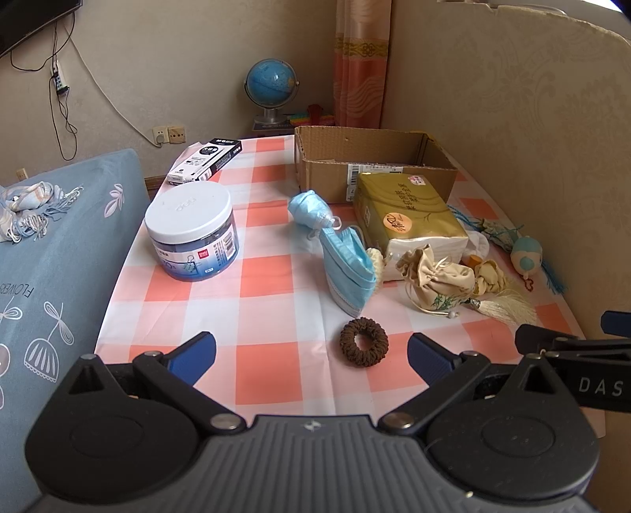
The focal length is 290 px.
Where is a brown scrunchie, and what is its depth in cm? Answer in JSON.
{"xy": [373, 355], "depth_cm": 23.5}
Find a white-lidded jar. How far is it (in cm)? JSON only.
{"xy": [189, 221], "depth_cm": 26.8}
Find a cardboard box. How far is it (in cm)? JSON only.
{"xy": [213, 155], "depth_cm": 47.6}
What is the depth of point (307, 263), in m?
0.326
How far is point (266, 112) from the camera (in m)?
1.118
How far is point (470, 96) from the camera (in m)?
0.452
